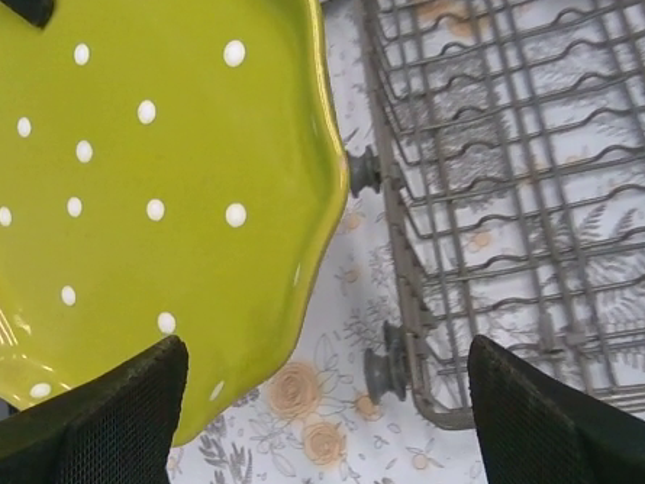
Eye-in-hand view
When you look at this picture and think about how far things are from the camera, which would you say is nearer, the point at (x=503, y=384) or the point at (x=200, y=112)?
The point at (x=503, y=384)

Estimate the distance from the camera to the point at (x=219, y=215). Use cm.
17.8 cm

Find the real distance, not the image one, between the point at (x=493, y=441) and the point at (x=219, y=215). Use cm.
10.3 cm

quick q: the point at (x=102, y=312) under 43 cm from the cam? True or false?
True

